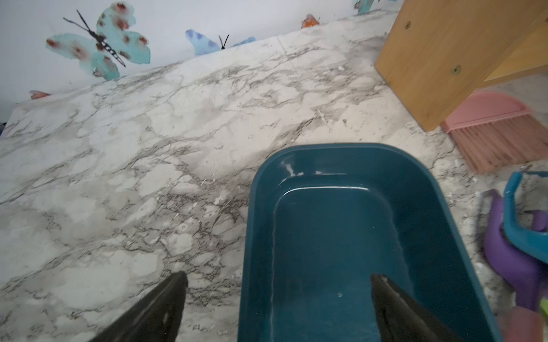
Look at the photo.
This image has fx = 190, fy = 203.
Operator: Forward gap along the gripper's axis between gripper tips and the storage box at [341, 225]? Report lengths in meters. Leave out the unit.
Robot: 0.105
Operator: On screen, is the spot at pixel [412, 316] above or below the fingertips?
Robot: below
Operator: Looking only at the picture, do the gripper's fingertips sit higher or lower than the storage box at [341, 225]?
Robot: lower
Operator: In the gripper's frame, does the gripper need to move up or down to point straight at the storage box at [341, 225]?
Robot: down
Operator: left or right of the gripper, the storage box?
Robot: right
